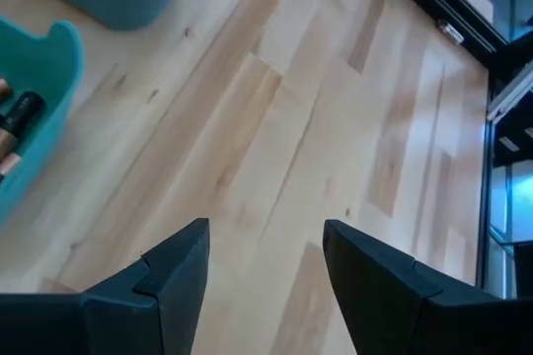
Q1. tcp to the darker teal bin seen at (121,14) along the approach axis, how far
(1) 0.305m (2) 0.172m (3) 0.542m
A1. (2)

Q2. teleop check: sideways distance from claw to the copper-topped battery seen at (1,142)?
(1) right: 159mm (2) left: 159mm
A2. (2)

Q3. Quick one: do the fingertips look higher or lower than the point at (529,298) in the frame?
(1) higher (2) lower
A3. (1)

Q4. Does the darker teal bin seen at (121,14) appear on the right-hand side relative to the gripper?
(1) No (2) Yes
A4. (1)

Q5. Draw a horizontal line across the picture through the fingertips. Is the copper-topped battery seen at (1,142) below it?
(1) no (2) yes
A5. (1)

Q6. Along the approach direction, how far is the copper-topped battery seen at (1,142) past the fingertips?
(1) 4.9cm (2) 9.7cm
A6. (2)

